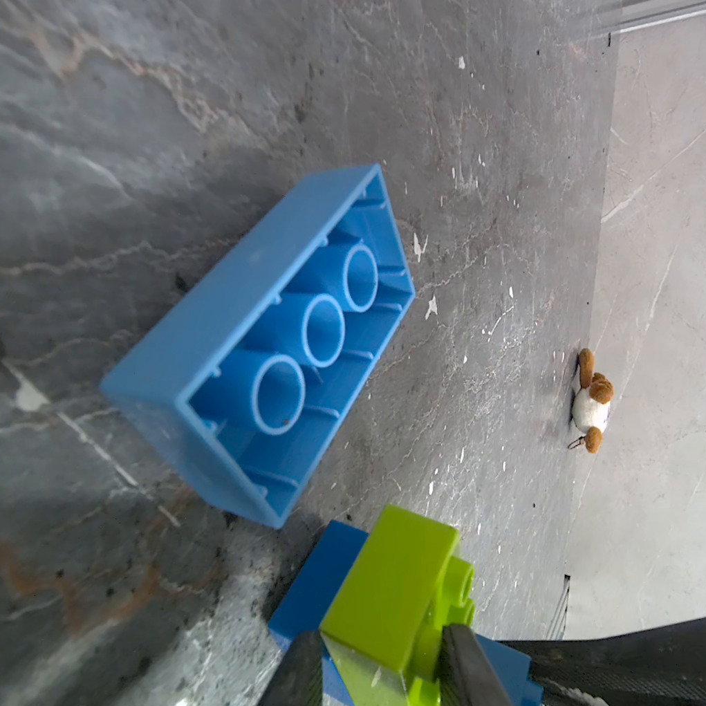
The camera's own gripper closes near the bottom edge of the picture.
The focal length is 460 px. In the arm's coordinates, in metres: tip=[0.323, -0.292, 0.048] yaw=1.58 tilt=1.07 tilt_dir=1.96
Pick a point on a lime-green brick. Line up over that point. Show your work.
Lime-green brick: pixel (402, 595)
Going straight down, the gripper lands at: (379, 659)
Error right in the image ≈ 0.000 m
Error up in the image ≈ 0.015 m
Image right, in the arm's axes = (cos(yaw), sin(yaw)) = (cos(1.58), sin(1.58)) = (-0.009, 1.000)
Image up, in the arm's axes = (-sin(yaw), cos(yaw)) = (-1.000, -0.009)
Move = error right · image right + error up · image up = 0.000 · (-0.009, 1.000) + 0.015 · (-1.000, -0.009) = (-0.015, 0.000) m
Goal = tip + move = (0.323, -0.292) + (-0.015, 0.000) = (0.308, -0.292) m
Length of the move = √((-0.015)² + 0.000²) = 0.015 m
Already lined up (within 0.02 m)? 0.015 < 0.02, so yes
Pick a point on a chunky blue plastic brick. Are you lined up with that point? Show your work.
Chunky blue plastic brick: pixel (319, 298)
Going straight down, the gripper lands at: (379, 659)
Error right in the image ≈ -0.008 m
Error up in the image ≈ 0.068 m
Image right, in the arm's axes = (cos(yaw), sin(yaw)) = (cos(1.58), sin(1.58)) = (-0.009, 1.000)
Image up, in the arm's axes = (-sin(yaw), cos(yaw)) = (-1.000, -0.009)
Move = error right · image right + error up · image up = -0.008 · (-0.009, 1.000) + 0.068 · (-1.000, -0.009) = (-0.068, -0.009) m
Goal = tip + move = (0.323, -0.292) + (-0.068, -0.009) = (0.255, -0.301) m
Length of the move = √((-0.068)² + (-0.009)²) = 0.069 m
Lined up (within 0.02 m)? 0.069 ≥ 0.02, so no
